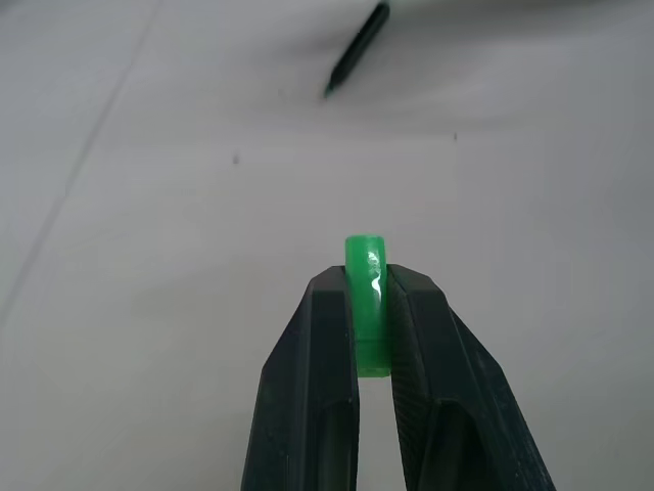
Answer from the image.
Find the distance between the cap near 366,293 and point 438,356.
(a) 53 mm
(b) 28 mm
b
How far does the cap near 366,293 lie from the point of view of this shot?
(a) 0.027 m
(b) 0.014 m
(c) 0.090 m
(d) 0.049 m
c
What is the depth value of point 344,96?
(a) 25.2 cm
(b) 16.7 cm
a
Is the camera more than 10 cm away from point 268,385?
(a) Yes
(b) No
b
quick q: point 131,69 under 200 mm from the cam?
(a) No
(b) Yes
a
